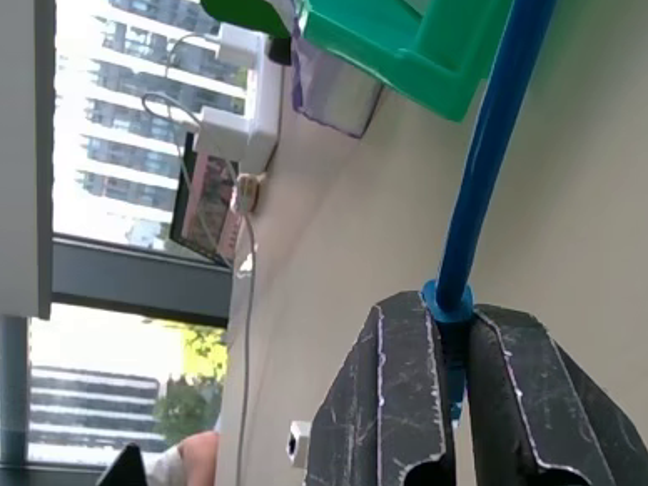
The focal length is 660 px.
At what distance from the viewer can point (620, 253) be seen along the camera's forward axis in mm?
167

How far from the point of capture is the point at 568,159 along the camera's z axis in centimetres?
20.1

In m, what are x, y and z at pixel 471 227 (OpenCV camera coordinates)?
(0.020, -0.002, 0.087)

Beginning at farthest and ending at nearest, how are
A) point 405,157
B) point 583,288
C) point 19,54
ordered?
point 19,54, point 405,157, point 583,288

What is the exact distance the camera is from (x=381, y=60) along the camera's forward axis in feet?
0.77

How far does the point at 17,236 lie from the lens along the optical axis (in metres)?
1.17

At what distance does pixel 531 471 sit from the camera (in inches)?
2.36

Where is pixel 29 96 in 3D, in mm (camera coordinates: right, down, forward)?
(-407, -202, 984)

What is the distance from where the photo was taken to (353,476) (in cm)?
6.0

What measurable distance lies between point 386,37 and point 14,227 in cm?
105.9

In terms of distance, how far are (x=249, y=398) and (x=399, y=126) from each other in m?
0.39

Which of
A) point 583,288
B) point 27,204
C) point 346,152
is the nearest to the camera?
point 583,288

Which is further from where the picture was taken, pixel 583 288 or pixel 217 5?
pixel 217 5

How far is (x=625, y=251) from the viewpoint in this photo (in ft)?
0.55

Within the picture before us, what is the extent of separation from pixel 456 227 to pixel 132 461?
1.117 feet

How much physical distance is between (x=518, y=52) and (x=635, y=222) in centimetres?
10.6

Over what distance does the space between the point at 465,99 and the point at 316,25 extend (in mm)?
61

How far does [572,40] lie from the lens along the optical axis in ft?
0.70

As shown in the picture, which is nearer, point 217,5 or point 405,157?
point 405,157

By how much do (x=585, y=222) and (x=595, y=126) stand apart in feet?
0.10

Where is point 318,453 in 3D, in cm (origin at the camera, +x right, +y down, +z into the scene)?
(-0.1, 2.1, 6.6)

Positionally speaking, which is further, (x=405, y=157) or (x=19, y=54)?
(x=19, y=54)

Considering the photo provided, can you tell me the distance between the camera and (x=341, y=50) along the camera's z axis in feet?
0.81
